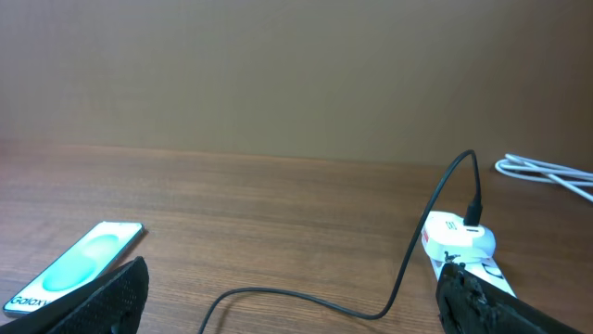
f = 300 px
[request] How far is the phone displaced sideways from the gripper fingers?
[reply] About 244 mm to the left, I think.
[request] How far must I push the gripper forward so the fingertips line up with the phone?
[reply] I'd say 197 mm.
